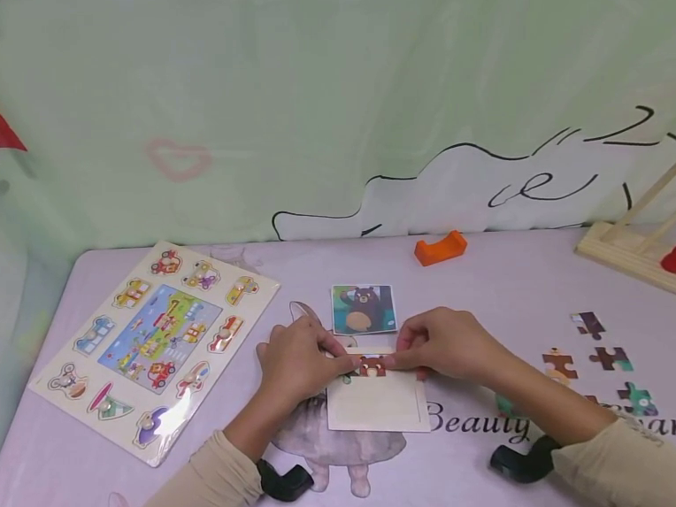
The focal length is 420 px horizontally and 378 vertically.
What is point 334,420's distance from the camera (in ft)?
1.552

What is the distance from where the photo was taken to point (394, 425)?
47.3 centimetres

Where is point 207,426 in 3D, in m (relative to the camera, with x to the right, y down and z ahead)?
(-0.151, 0.224, 0.467)

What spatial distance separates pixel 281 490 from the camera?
40.4 centimetres

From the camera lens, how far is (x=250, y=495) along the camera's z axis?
0.384 m

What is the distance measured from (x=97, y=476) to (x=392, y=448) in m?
0.332

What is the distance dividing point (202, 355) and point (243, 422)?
15.9cm

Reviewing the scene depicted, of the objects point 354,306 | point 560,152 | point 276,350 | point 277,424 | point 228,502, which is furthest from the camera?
point 354,306

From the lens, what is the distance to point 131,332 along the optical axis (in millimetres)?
541

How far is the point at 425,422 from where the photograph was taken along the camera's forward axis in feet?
1.562

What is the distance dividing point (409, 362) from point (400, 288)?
135 mm

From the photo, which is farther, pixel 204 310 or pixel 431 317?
pixel 204 310

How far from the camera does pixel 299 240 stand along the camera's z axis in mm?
662

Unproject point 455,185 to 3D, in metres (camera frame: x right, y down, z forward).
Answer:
(0.147, -0.097, 0.588)

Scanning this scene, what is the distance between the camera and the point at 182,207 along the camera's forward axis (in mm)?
586

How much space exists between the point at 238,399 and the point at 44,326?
1.029 feet

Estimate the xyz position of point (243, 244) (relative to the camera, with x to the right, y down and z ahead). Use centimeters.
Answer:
(-14.7, -1.6, 64.7)

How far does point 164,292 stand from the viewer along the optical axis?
1.906 ft

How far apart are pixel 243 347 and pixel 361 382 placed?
15.4 centimetres

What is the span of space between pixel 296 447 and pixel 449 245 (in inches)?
13.81

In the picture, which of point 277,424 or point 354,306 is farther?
point 354,306

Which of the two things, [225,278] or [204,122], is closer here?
[204,122]

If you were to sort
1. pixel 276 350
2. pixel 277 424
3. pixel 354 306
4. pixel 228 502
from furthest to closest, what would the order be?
1. pixel 354 306
2. pixel 276 350
3. pixel 277 424
4. pixel 228 502
